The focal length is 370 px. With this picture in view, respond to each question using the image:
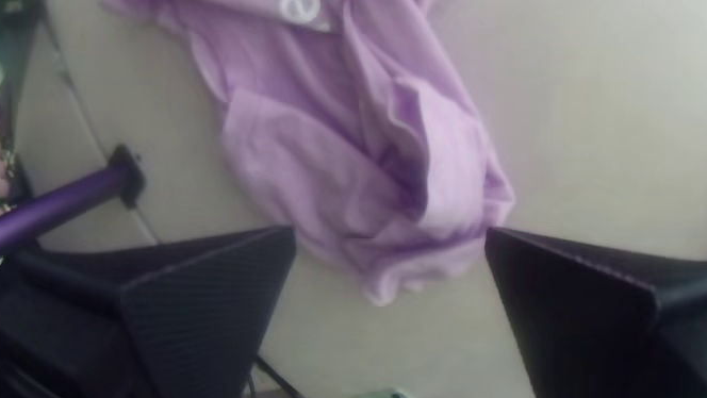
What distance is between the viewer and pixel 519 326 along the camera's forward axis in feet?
0.287

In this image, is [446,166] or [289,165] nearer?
[446,166]

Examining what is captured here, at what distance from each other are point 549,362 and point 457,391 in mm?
240

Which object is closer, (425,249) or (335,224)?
(425,249)

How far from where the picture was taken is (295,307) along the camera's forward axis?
0.928 feet

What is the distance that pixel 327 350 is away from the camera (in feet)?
0.963

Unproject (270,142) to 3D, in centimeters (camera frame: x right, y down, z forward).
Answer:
(-4.8, -3.2, 20.5)

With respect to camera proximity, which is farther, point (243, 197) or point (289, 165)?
point (243, 197)

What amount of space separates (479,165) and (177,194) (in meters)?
0.235

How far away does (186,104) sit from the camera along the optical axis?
243mm

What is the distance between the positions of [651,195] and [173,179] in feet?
1.127

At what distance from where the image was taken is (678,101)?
0.462ft

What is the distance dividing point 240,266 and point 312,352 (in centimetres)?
25.0

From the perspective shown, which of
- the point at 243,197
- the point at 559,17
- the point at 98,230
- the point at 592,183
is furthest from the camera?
the point at 98,230

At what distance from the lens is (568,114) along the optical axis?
168mm

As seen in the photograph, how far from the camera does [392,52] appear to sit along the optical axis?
16.3cm

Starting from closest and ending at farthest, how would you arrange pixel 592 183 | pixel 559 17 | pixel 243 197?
pixel 559 17
pixel 592 183
pixel 243 197

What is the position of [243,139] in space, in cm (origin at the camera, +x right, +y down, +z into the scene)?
(-6.5, -3.3, 20.6)

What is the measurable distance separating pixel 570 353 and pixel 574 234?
0.514 feet

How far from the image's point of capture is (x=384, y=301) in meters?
0.193

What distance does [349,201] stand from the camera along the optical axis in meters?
0.205

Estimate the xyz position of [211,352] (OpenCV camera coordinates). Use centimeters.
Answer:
(-3.1, 3.4, 7.1)

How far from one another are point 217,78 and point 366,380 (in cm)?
26.7
